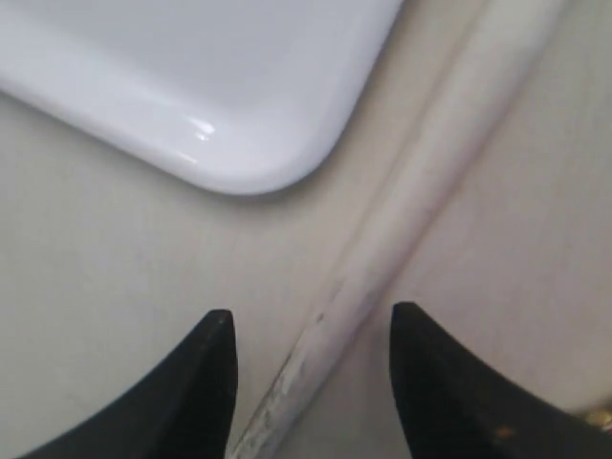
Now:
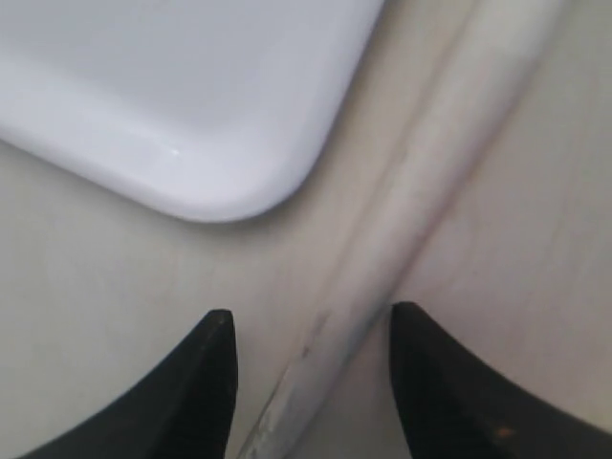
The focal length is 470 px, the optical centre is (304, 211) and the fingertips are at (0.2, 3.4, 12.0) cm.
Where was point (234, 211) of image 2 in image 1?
[258, 185]
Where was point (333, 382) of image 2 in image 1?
[343, 348]
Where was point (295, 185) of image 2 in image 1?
[315, 162]
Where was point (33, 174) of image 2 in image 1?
[75, 146]
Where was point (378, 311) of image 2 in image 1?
[389, 280]
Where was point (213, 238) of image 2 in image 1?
[237, 209]
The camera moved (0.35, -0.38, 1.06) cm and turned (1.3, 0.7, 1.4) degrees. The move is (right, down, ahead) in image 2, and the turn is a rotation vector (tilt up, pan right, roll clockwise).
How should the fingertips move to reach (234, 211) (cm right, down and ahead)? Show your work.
Match in image 1: (258, 185)
Lens distortion: small
Without the rotation = (258, 185) rotated by (-1.3, -0.7, -1.4) degrees = (252, 197)
Parallax in x = 252 - 234 = 18 px
Pixels from centre = 252 - 304 = -52 px
Depth = (focal length · move right - pixels from centre · move ahead) / parallax = (470 · 0.35 - (-52) · 1.06) / 18 = (164.5 - (-55.12)) / 18 = 219.62 / 18 = 12.2 cm
Right of the camera = (x - centre x) · depth / focal length = (234 - 304) · 12.2 / 470 = -1.8 cm
Down from the camera = (y - centre y) · depth / focal length = (211 - 211) · 12.2 / 470 = 0.0 cm
From the fingertips = (right, down, depth) - fingertips = (-1.8, 0.0, 12.2) - (0.2, 3.4, 12.0) = (-2.0, -3.4, 0.2) cm
Between the fingers? no
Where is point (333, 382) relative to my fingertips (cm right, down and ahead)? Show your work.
Match in image 1: (343, 348)
Lens distortion: small
Without the rotation = (343, 348) rotated by (-1.3, -0.7, -1.4) degrees = (341, 359)
Parallax in y = 359 - 382 = -23 px
Pixels from centre = 359 - 211 = 148 px
Depth = (focal length · move down - pixels from centre · move ahead) / parallax = (470 · (-0.38) - 148 · 1.06) / (-23) = (-178.6 - 156.88) / (-23) = -335.48 / (-23) = 14.6 cm
Right of the camera = (x - centre x) · depth / focal length = (333 - 304) · 14.6 / 470 = 0.9 cm
Down from the camera = (y - centre y) · depth / focal length = (382 - 211) · 14.6 / 470 = 5.3 cm
From the fingertips = (right, down, depth) - fingertips = (0.9, 5.3, 14.6) - (0.2, 3.4, 12.0) = (0.7, 1.9, 2.6) cm
Between the fingers? no
